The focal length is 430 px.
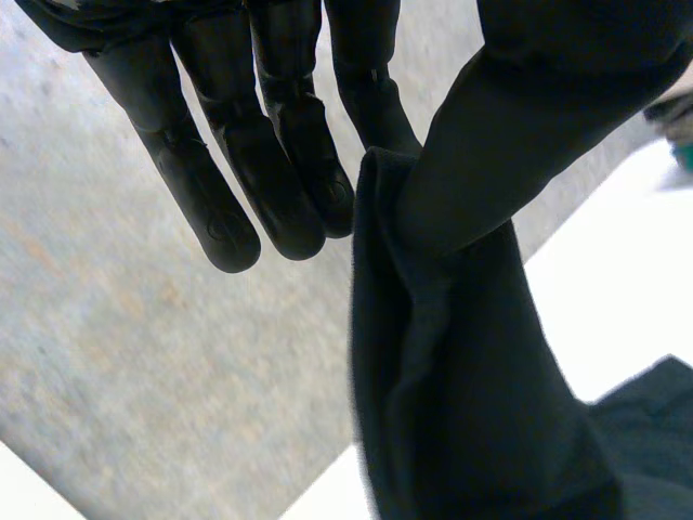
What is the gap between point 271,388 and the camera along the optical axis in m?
0.729

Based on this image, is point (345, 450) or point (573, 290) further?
point (345, 450)

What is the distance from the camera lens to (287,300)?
0.740m

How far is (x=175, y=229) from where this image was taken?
2.300 feet

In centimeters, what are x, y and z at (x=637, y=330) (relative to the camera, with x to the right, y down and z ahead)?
(32.9, 7.7, 47.9)

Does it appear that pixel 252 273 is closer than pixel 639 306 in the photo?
No

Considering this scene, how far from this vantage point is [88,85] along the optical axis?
2.218 feet

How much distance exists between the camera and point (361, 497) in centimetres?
61.1

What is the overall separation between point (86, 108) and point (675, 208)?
91.8cm

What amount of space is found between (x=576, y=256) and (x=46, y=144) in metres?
0.882

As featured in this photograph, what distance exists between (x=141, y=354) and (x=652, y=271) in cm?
75.3

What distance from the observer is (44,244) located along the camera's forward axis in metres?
0.657

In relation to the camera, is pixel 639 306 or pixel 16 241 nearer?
pixel 639 306

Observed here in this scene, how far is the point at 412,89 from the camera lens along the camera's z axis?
2.632 feet

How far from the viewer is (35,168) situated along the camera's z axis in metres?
0.656

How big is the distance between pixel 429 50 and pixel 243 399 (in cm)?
72.8

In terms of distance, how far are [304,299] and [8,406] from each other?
47.9 centimetres

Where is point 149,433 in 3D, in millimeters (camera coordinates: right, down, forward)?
(-320, 276, 683)

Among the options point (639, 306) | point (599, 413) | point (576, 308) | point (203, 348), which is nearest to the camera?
point (599, 413)

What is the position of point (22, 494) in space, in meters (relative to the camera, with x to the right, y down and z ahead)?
(-0.465, 0.330, 0.604)

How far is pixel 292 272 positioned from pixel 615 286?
49.0cm

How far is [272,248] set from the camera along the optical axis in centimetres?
73.6

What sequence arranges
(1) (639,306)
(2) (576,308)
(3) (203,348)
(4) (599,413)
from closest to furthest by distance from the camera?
(4) (599,413), (1) (639,306), (2) (576,308), (3) (203,348)
